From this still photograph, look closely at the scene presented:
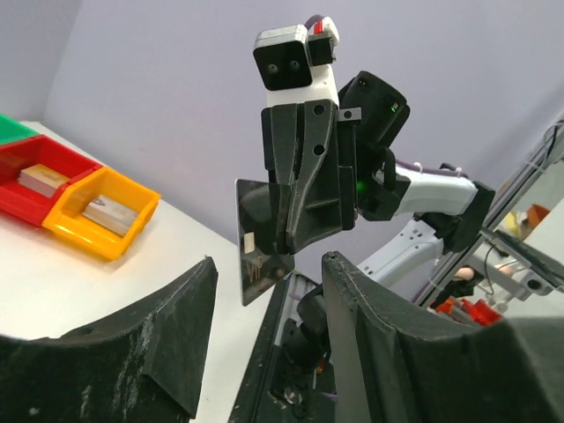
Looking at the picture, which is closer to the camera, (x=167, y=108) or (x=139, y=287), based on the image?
(x=139, y=287)

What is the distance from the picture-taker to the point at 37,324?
16.15 inches

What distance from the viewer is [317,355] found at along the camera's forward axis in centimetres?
57.8

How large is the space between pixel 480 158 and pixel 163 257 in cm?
69.5

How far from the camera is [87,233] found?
1.753 ft

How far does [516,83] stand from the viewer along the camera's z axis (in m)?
0.69

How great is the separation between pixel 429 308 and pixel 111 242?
0.79 m

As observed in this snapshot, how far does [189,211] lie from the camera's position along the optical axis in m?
0.88

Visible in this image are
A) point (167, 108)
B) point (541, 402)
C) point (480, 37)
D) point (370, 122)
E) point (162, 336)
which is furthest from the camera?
point (167, 108)

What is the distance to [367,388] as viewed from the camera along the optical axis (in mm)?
71

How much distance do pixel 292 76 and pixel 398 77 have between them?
0.54m

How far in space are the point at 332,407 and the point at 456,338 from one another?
1.959 feet

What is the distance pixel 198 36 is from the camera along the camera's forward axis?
2.506ft

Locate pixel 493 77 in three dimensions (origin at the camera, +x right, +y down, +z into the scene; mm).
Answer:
(427, -281, 695)

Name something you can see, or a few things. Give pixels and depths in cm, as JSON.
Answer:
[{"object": "black credit card", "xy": [260, 256], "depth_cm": 20.2}]

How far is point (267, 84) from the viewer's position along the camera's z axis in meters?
0.29

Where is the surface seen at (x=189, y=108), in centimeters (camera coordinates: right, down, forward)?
(-22.5, -25.3, 81.3)

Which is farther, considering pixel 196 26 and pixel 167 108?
pixel 167 108
